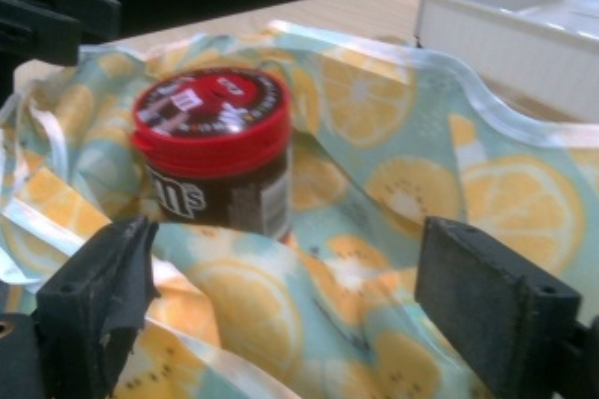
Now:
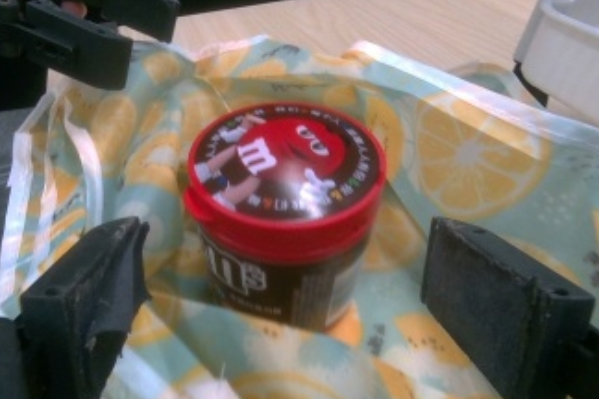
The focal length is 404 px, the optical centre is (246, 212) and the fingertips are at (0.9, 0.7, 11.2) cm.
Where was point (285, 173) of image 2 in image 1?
[208, 107]
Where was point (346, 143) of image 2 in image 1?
[257, 85]
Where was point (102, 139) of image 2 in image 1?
[64, 116]
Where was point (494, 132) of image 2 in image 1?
[373, 68]
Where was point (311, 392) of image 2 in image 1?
[242, 271]
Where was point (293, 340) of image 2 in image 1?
[226, 237]
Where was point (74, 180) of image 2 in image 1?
[43, 156]
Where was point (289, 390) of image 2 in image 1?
[225, 271]
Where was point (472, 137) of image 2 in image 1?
[358, 76]
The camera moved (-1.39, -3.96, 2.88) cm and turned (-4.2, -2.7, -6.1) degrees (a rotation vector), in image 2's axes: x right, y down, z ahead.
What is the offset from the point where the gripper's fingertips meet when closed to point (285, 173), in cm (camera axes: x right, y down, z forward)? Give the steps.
In image 1: (208, 107)
Lens distortion: small
With the camera's turn undone = (208, 107) rotated by (4.2, 2.7, 6.1) degrees = (240, 73)
Parallax in y = 73 - 173 = -100 px
Pixels from centre = 73 - 212 = -139 px
Depth = (focal length * move down - pixels from centre * move ahead) / parallax = (404 * (-3.96) - (-139) * 2.88) / (-100) = (-1599.84 - (-400.32)) / (-100) = -1199.52 / (-100) = 12.0 cm
Right of the camera = (x - centre x) * depth / focal length = (285 - 246) * 12.0 / 404 = 1.2 cm
Down from the camera = (y - centre y) * depth / focal length = (173 - 212) * 12.0 / 404 = -1.2 cm
From the fingertips = (right, down, depth) - fingertips = (1.2, -1.2, 12.0) - (0.9, 0.7, 11.2) = (0.3, -1.9, 0.8) cm
Would closing now pinch that exact spot? maybe
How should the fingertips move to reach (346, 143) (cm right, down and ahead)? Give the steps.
In image 1: (257, 85)
Lens distortion: small
With the camera's turn undone = (257, 85) rotated by (4.2, 2.7, 6.1) degrees = (292, 54)
Parallax in y = 54 - 143 = -89 px
Pixels from centre = 54 - 212 = -158 px
Depth = (focal length * move down - pixels from centre * move ahead) / parallax = (404 * (-3.96) - (-158) * 2.88) / (-89) = (-1599.84 - (-455.04)) / (-89) = -1144.8 / (-89) = 12.9 cm
Right of the camera = (x - centre x) * depth / focal length = (346 - 246) * 12.9 / 404 = 3.2 cm
Down from the camera = (y - centre y) * depth / focal length = (143 - 212) * 12.9 / 404 = -2.2 cm
From the fingertips = (right, down, depth) - fingertips = (3.2, -2.2, 12.9) - (0.9, 0.7, 11.2) = (2.3, -2.9, 1.7) cm
Would closing now pinch that exact spot? no
